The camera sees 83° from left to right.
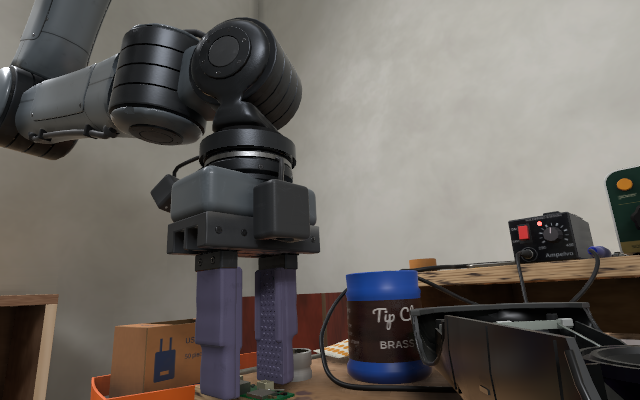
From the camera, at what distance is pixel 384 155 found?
1.119 m

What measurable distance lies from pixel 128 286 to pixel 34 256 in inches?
10.10

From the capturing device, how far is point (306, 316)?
1111mm

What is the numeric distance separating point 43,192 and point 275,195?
109.8 centimetres

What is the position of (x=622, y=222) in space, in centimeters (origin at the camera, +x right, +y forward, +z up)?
(29.5, 35.6, -2.2)

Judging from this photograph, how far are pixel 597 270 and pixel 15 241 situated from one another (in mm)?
1223

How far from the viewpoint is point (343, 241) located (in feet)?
3.889

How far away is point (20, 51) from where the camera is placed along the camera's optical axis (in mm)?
444

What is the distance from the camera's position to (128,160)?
1206 millimetres

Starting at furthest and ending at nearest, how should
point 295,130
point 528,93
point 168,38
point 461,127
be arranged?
point 295,130, point 461,127, point 528,93, point 168,38

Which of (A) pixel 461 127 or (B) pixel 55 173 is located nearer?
(A) pixel 461 127

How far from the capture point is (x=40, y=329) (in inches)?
26.36

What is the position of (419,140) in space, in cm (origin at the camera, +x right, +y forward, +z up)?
(28.3, 103.9, 16.9)

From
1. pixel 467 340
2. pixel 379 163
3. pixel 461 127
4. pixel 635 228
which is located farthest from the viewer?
pixel 379 163

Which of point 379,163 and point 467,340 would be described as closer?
point 467,340

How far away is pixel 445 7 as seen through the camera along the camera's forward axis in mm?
1043

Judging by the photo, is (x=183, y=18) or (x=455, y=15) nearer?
(x=455, y=15)

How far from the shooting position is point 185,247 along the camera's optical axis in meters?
0.219

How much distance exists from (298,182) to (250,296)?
45.5 cm

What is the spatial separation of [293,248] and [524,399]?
0.564ft

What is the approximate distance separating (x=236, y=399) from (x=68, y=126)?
310 mm

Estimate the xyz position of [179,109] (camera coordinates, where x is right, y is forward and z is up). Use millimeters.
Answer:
(-106, 276, 68)

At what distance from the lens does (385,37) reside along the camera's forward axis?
118.6cm
